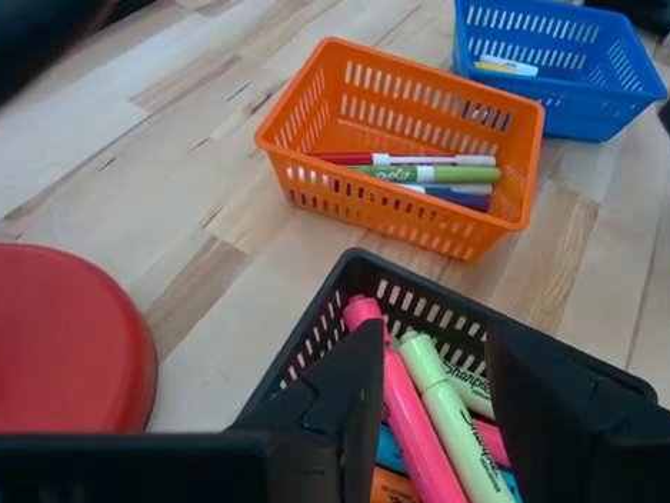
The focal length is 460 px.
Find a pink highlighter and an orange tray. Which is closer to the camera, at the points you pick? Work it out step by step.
Pink highlighter: pixel (432, 476), depth ≈ 18.6 cm
Orange tray: pixel (366, 102), depth ≈ 32.9 cm
Comparison: 18.6 < 32.9
Closer: pink highlighter
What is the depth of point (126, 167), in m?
0.290
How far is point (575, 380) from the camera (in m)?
0.074
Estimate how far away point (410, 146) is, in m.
0.340
